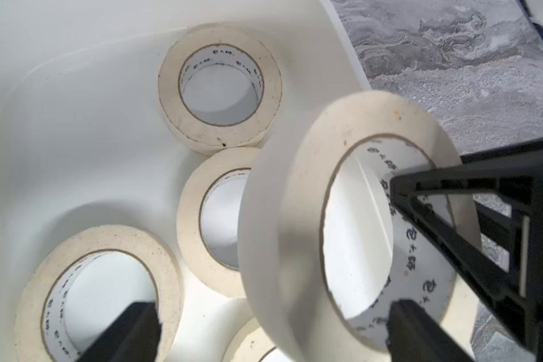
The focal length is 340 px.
**Which way, left or right, should the tape roll at pixel 212,46 be dragged across the image to reach the shallow off-white plastic storage box at pixel 39,149?**
left

**Is 500 millimetres forward too far, in the sense that the gripper's fingertips would go past the shallow off-white plastic storage box at pixel 39,149?**
yes

**If the gripper moves 600 millimetres forward, will its fingertips overshoot the tape roll at pixel 212,46?**
yes

